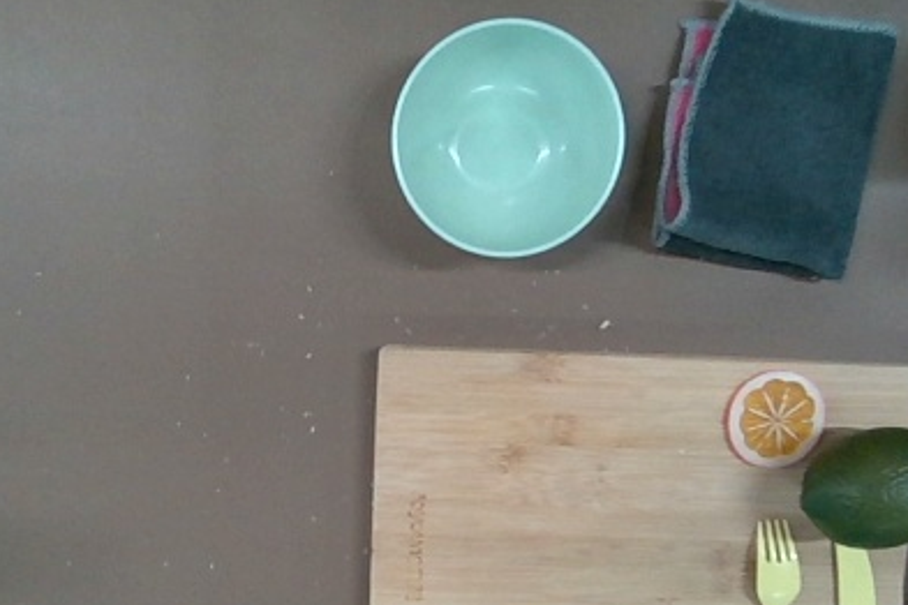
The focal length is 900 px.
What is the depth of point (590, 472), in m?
0.531
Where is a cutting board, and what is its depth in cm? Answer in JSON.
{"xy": [567, 502], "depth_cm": 53.4}
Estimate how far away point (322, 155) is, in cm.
51.5
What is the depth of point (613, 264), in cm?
52.3
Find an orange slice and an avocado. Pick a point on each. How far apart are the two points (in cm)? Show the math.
Orange slice: pixel (777, 409), depth ~ 51.6 cm
Avocado: pixel (879, 486), depth ~ 46.9 cm
Difference in the image plane ~ 5.2 cm
Depth difference = 51.6 - 46.9 = 4.7 cm
Distance = sqrt(difference in the image plane**2 + depth difference**2) = sqrt(5.2**2 + 4.7**2) = 7.0 cm
